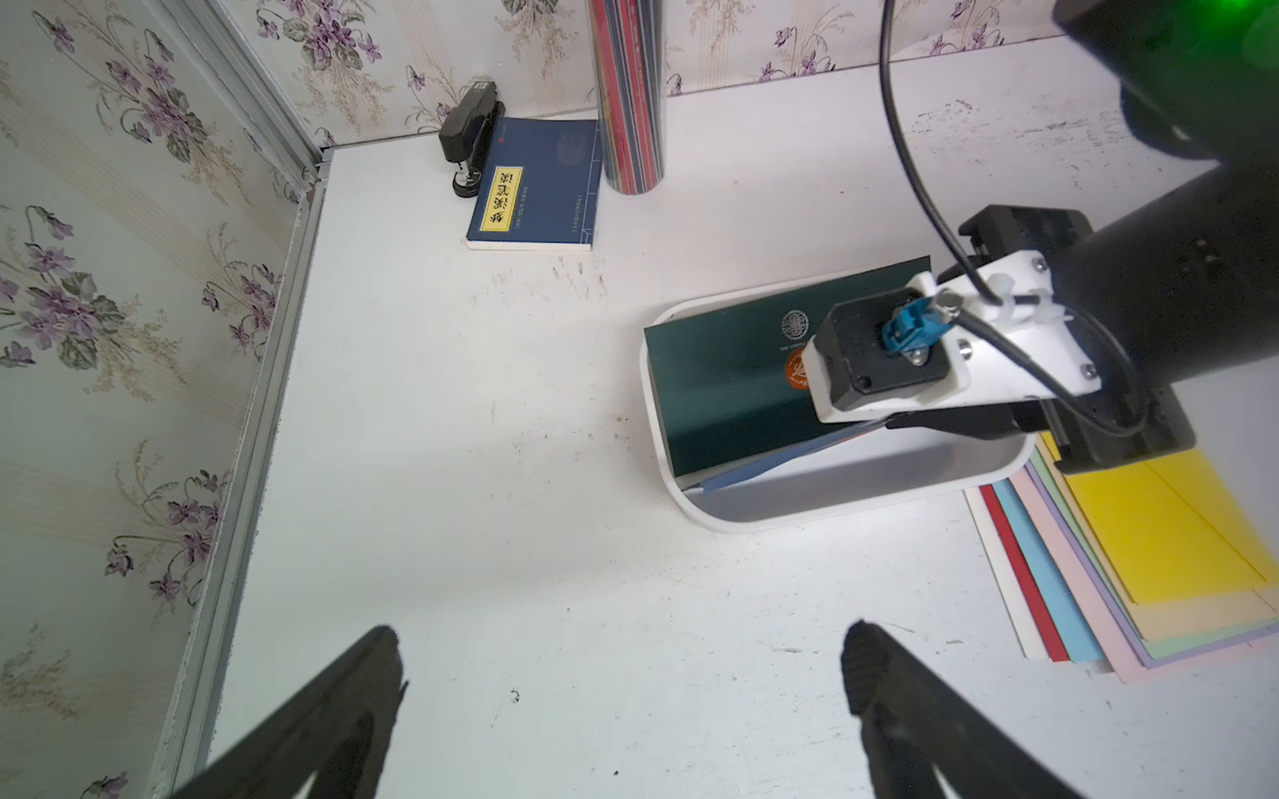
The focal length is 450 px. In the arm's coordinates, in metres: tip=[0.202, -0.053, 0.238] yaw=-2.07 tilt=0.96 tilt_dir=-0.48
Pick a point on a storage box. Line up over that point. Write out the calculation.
Storage box: at (831, 509)
Where the gripper would land: (646, 648)
Gap right in the picture ≈ 0.126 m
Gap up in the picture ≈ 0.077 m
Picture right, in the arm's axes = (cos(yaw), sin(yaw)) = (cos(-2.07), sin(-2.07)) = (-0.479, -0.878)
Picture up, in the arm's axes = (-sin(yaw), cos(yaw)) = (0.878, -0.479)
Move = gap right · picture right + gap up · picture up = 0.126 · (-0.479, -0.878) + 0.077 · (0.878, -0.479) = (0.007, -0.148) m
Target = tip + move = (0.202, -0.053) + (0.007, -0.148) = (0.209, -0.201) m
Length of the move = √(0.007² + (-0.148)²) = 0.148 m
Lined up already (within 0.02 m)? 0.148 ≥ 0.02, so no
